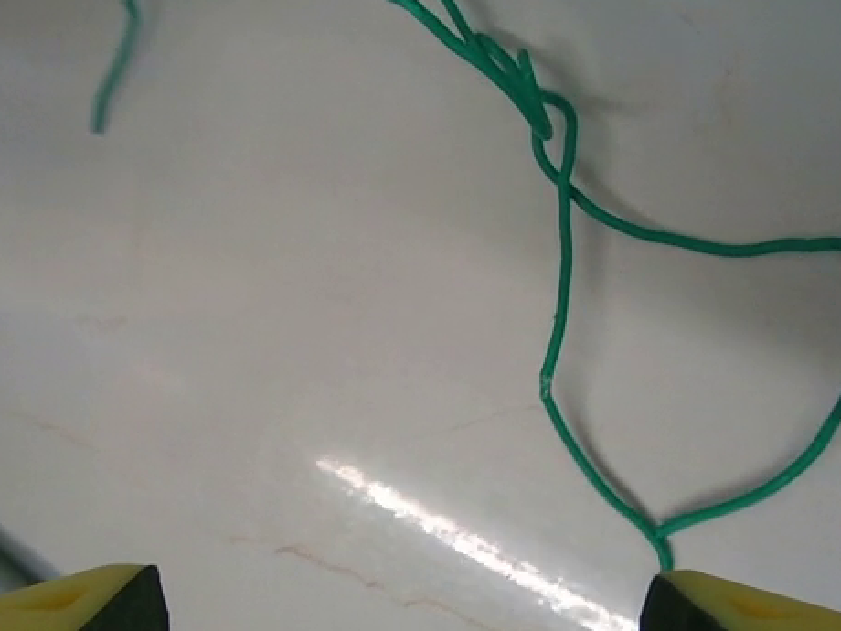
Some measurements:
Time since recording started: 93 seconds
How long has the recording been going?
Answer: The recording has been going for 93 seconds.
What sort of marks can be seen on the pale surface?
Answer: Faint, thin brownish streaks
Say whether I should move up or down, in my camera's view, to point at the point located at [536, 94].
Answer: Up
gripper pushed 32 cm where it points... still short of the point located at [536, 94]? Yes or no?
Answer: No
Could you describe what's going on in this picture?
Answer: A green cord or wire lies twisted and looped over a pale, shiny surface, with another green end visible at the upper left. A bright streak of reflected light crosses the lower part of the surface. Two yellow and black gripper tips poke in at the bottom corners.
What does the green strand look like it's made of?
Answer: It looks like plastic-coated wire or a smooth plastic cord.
